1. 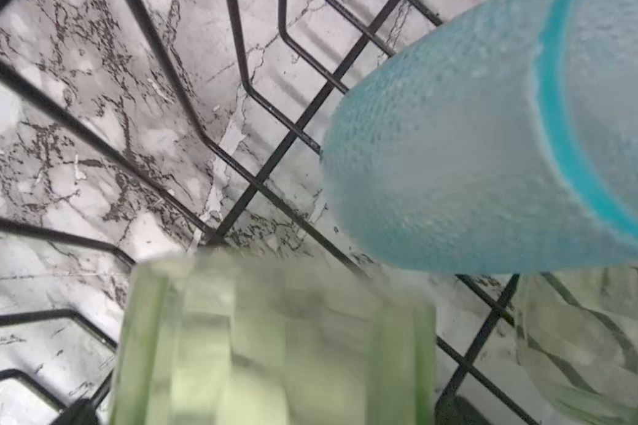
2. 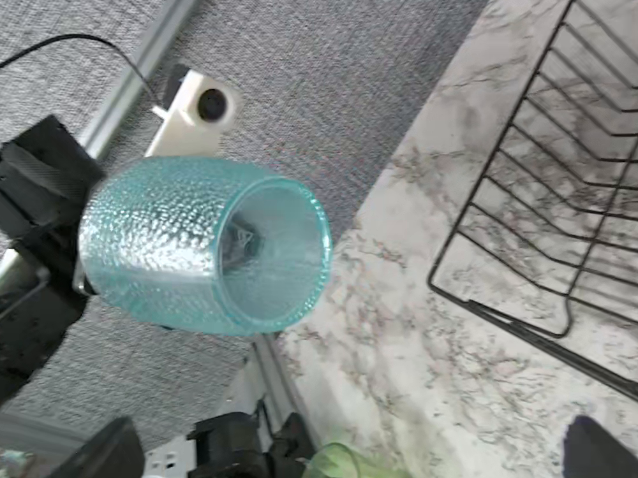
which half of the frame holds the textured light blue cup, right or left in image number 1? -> right
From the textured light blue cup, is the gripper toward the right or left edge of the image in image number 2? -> right
